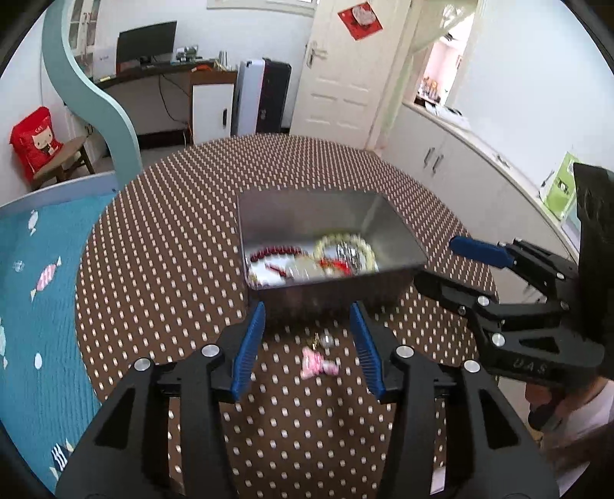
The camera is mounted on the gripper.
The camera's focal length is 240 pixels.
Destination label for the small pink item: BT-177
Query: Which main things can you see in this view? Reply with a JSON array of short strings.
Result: ["dotted tablecloth", "grey open box", "beaded jewellery", "small pink item", "gripper fingers", "white door", "monitor", "black and white suitcase", "stool", "red cushion", "white cabinets"]
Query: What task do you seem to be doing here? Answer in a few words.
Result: Putting jewellery into a box
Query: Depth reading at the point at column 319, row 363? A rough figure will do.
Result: 0.16m
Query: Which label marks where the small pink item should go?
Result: The small pink item should go to BT-177.
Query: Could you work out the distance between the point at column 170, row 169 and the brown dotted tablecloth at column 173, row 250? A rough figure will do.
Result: 0.17m
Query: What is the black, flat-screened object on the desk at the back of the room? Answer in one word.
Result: Monitor
